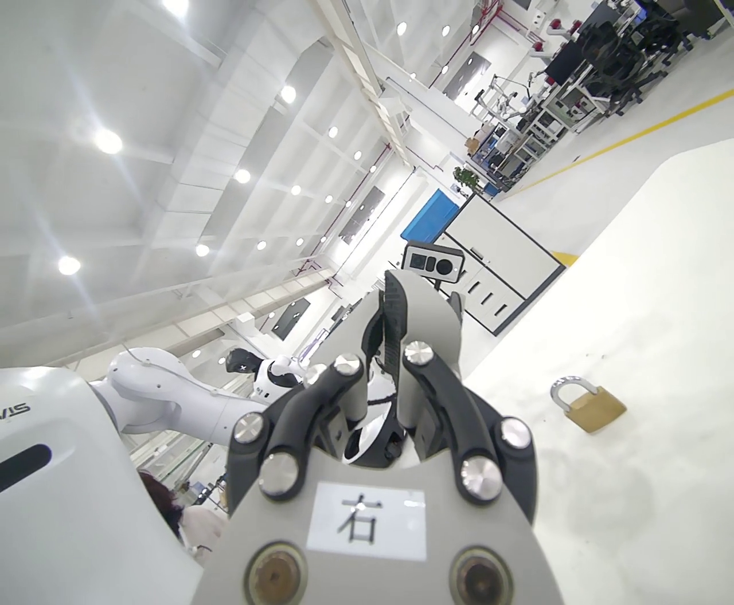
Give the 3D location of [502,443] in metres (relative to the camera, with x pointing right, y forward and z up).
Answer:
(0.031, 0.067, -0.038)

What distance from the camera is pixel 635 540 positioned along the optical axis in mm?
170

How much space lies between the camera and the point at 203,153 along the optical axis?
10.335 feet

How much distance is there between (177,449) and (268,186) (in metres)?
4.749

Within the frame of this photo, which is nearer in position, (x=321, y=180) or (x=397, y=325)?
(x=397, y=325)

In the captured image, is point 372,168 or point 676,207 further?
point 372,168

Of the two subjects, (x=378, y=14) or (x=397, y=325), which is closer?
(x=397, y=325)

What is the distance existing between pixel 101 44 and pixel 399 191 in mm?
4855

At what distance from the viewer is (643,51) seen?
2601 mm

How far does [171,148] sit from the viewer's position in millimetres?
3004

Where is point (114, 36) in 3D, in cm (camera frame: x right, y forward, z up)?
(-223.4, 206.5, 215.1)

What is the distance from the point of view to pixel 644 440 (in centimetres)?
21.2

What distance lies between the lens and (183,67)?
2.628m

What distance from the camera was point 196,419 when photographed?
17.55 inches

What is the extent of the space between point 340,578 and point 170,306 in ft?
16.927

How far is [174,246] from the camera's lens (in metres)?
3.590

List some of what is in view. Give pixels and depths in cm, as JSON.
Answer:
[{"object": "brass padlock", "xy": [590, 403], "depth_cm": 25.4}]

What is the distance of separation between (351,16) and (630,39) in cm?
309.4
